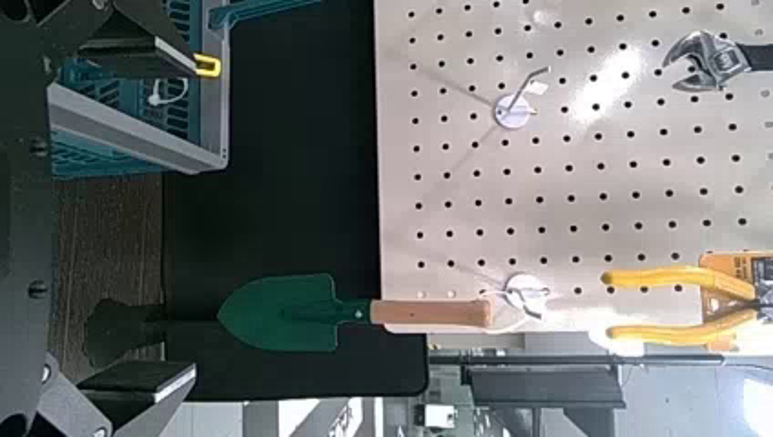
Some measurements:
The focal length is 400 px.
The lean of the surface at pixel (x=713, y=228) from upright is 88°.
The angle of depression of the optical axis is 80°.
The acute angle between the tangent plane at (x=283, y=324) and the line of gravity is 79°.
